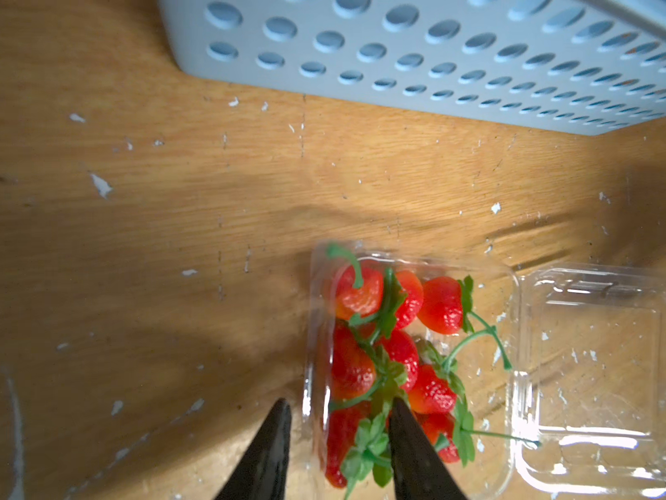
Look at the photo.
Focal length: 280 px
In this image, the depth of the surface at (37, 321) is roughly 87 millimetres.
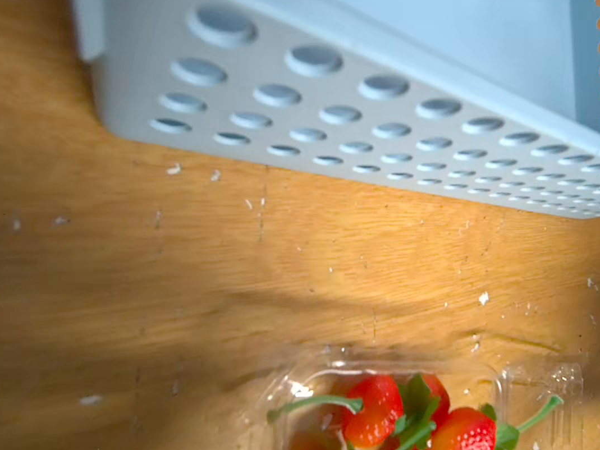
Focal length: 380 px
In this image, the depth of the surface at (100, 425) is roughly 105 millimetres.
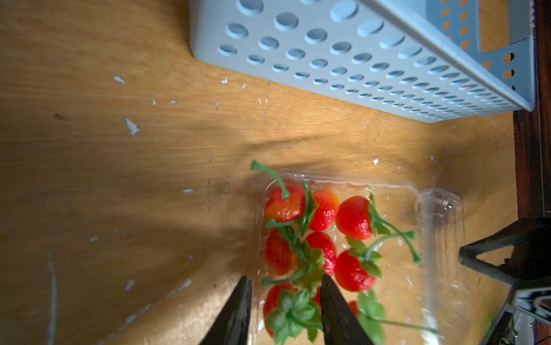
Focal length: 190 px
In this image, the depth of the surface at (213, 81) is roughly 112 millimetres.
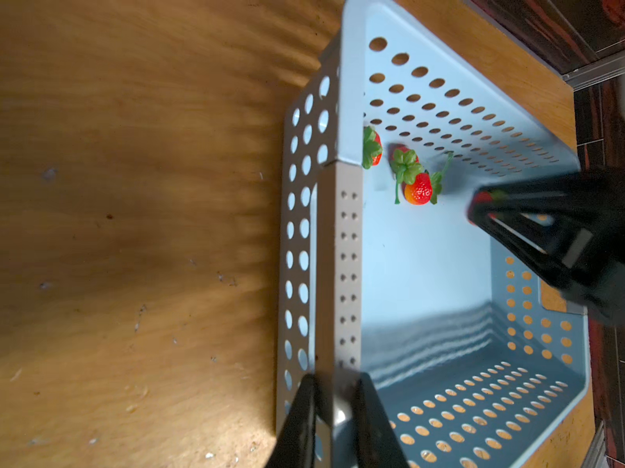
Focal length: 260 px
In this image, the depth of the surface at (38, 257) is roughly 108 millimetres.
